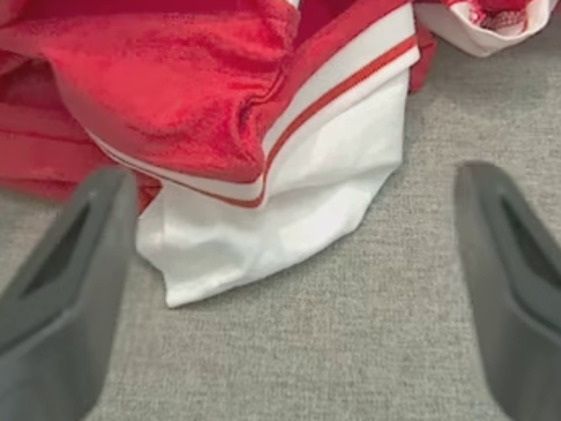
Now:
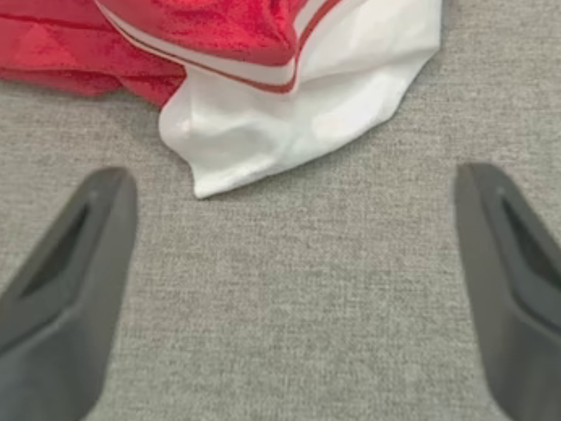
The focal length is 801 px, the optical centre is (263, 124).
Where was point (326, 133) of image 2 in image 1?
[293, 245]
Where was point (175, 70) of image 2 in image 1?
[151, 182]
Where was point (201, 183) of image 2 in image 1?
[173, 293]
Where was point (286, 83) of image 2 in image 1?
[254, 198]
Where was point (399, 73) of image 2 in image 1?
[364, 186]
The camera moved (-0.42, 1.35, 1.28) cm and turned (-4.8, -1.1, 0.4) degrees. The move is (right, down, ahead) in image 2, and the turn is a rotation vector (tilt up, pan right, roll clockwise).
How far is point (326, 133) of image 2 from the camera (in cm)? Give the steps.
In image 1: (293, 245)
Lens distortion: small
With the camera's turn undone = (293, 245) rotated by (4.8, 1.1, -0.4) degrees = (309, 177)
Shift in y = 177 - 133 = 44 px
Pixels from centre = 177 - 124 = 53 px
Depth = (focal length · move down - pixels from centre · move ahead) / shift = (801 · 1.35 - 53 · 1.28) / 44 = (1081.35 - 67.84) / 44 = 1013.51 / 44 = 23.0 cm
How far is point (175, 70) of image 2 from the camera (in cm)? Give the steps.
In image 1: (151, 182)
Lens distortion: small
With the camera's turn undone = (151, 182) rotated by (4.8, 1.1, -0.4) degrees = (167, 115)
Shift in y = 115 - 70 = 45 px
Pixels from centre = 115 - 124 = -9 px
Depth = (focal length · move down - pixels from centre · move ahead) / shift = (801 · 1.35 - (-9) · 1.28) / 45 = (1081.35 - (-11.52)) / 45 = 1092.87 / 45 = 24.3 cm
